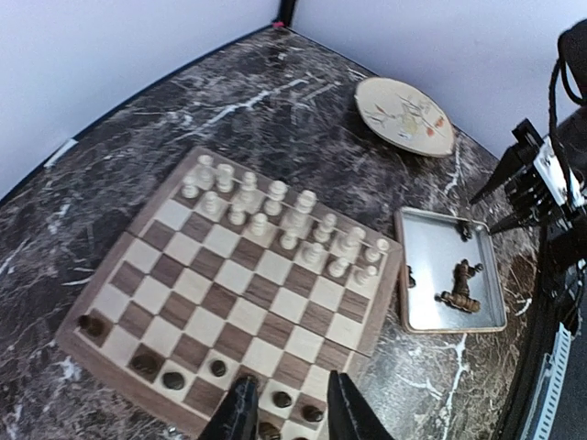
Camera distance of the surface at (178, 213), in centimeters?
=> Roughly 33.2 centimeters
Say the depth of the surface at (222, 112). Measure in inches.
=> Roughly 17.9 inches
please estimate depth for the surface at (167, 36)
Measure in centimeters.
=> Roughly 44.4 centimeters
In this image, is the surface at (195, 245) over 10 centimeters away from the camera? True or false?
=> True
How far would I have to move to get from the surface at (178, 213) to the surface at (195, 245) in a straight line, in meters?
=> Roughly 0.044 meters
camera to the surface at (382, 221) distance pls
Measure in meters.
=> Roughly 0.406 meters
